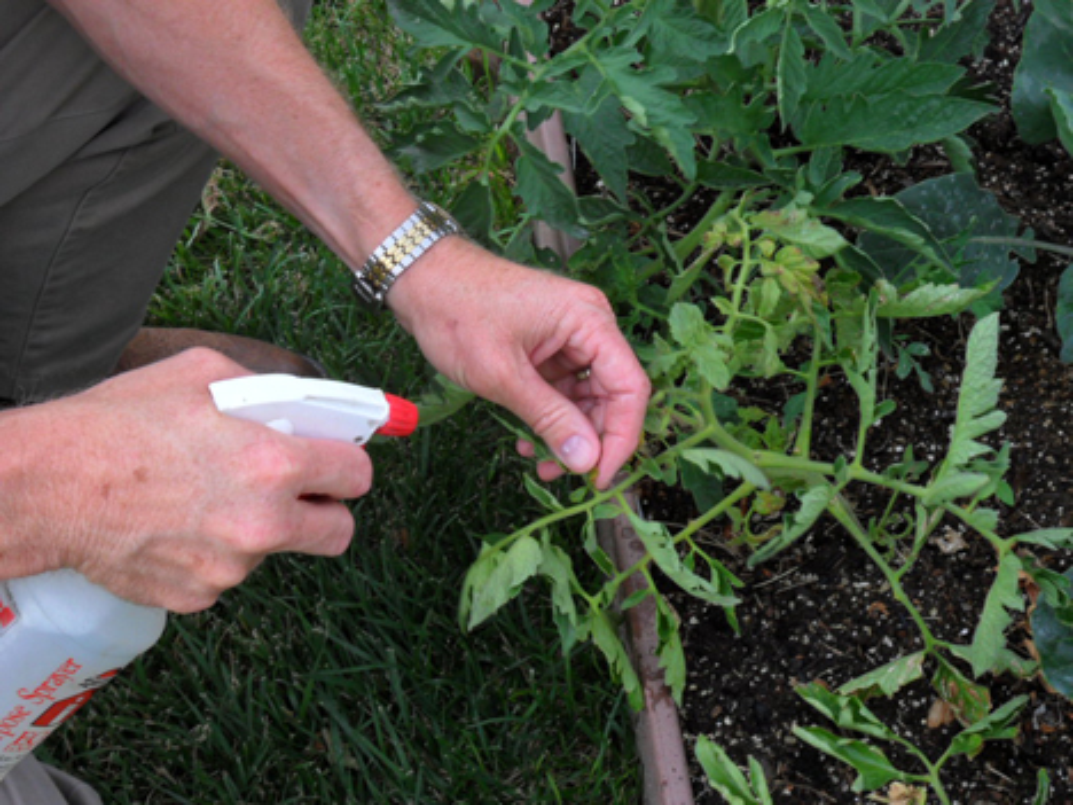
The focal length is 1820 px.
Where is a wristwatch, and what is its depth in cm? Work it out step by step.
Position in the image: (402, 253)
Edges: (358, 297), (445, 212)
Size in the image = √((445 - 358)² + (297 - 212)²) = 122 px
Real size ≈ 7.0 cm
Distance = focal length × real size / size in the image = 1820 × 7.0 / 122 = 104.4 cm
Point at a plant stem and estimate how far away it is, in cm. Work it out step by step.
Position in the image: (883, 567)
Edges: (835, 498), (934, 647)
Size in the image = √((934 - 835)² + (647 - 498)²) = 179 px
Real size ≈ 10.2 cm
Distance = focal length × real size / size in the image = 1820 × 10.2 / 179 = 103.7 cm
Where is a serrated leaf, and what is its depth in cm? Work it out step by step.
Position in the image: (886, 120)
Edges: (794, 127), (993, 111)
Size in the image = √((993 - 794)² + (127 - 111)²) = 200 px
Real size ≈ 11.1 cm
Distance = focal length × real size / size in the image = 1820 × 11.1 / 200 = 101.0 cm
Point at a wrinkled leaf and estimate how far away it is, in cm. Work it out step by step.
Position in the image: (854, 757)
Edges: (794, 728), (899, 778)
Size in the image = √((899 - 794)² + (778 - 728)²) = 116 px
Real size ≈ 6.1 cm
Distance = focal length × real size / size in the image = 1820 × 6.1 / 116 = 95.7 cm
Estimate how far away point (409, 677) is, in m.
1.214
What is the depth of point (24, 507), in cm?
90.6
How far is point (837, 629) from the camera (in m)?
1.135
